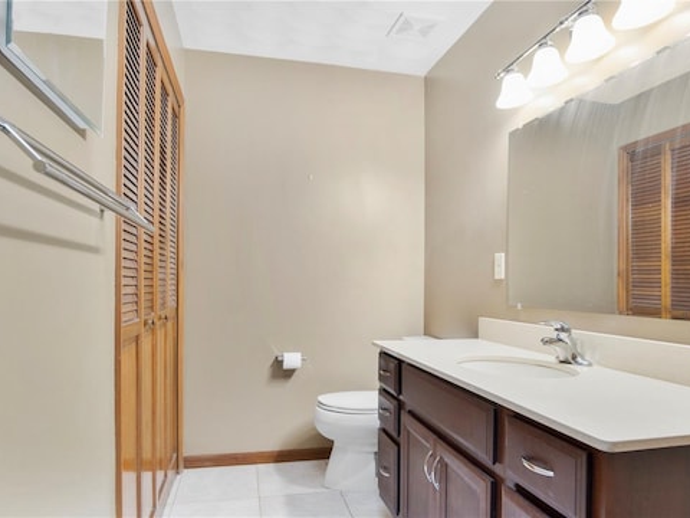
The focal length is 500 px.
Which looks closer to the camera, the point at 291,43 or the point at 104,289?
the point at 104,289

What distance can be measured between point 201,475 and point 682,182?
2557 millimetres

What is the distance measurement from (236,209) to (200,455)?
1353 mm

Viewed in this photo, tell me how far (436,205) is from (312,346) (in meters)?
1.08

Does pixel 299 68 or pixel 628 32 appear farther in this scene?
pixel 299 68

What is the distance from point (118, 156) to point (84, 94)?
11.3 inches

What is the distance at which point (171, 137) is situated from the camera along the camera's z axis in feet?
8.01

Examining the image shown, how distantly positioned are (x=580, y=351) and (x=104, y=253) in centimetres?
140

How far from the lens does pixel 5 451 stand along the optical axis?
781 mm

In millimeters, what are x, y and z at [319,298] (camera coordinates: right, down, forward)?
(-140, 229, 2933)

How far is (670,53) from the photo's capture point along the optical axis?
1268 millimetres

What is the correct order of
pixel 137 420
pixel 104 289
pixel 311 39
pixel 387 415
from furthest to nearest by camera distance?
pixel 311 39 → pixel 387 415 → pixel 137 420 → pixel 104 289

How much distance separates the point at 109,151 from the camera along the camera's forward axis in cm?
128

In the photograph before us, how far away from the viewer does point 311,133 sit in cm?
295

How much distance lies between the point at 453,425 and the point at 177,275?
178 centimetres

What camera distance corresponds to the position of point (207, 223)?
2.82m

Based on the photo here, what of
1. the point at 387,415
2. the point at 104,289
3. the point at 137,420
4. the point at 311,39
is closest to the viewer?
the point at 104,289

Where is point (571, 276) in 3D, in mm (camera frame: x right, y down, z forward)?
(778, 62, 1672)

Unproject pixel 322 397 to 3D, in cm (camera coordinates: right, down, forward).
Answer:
(-11, 70, 257)

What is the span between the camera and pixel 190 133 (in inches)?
111

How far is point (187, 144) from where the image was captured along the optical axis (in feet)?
9.19

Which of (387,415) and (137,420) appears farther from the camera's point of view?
(387,415)

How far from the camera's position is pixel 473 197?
2.40 meters
